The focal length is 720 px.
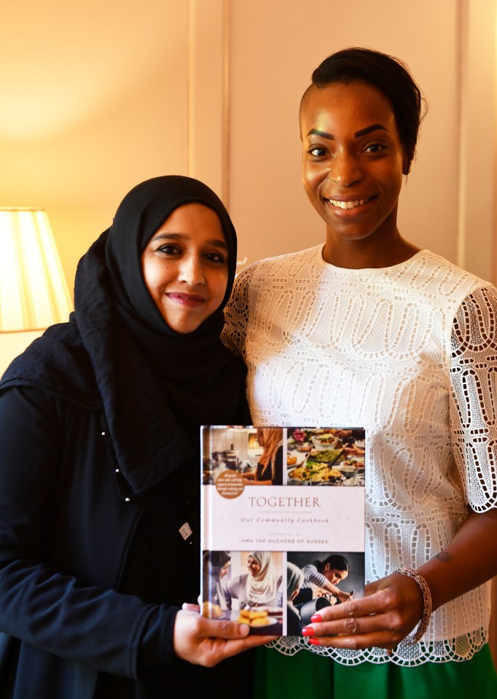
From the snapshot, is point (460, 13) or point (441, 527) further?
point (460, 13)

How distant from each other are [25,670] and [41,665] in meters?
0.04

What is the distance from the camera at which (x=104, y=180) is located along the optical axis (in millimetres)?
2107

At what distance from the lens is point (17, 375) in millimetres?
1249

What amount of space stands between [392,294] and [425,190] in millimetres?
808

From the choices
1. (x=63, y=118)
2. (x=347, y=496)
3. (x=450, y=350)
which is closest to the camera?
(x=347, y=496)

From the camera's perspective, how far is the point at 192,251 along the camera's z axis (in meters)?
1.34

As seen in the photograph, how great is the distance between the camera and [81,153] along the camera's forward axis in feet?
6.86

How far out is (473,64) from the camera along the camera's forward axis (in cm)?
206

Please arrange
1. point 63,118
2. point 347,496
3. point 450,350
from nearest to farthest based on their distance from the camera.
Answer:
point 347,496
point 450,350
point 63,118

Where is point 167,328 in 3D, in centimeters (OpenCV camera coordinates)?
(-15, -4, 134)

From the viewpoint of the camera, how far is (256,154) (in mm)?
2146

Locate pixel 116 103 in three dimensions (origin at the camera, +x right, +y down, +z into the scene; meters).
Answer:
(-0.38, -0.71, 2.09)

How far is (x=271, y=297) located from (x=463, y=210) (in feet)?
2.75

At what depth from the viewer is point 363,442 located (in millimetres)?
1083

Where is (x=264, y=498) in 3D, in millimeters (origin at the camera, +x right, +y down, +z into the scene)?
(24, 225, 1092)

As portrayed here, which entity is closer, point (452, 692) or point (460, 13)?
point (452, 692)

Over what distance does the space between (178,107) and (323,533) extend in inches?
57.7

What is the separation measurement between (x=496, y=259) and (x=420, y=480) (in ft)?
3.33

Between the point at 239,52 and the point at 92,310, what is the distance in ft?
3.80

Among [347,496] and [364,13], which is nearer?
[347,496]

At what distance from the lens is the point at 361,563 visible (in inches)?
43.3

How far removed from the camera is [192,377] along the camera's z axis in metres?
1.39
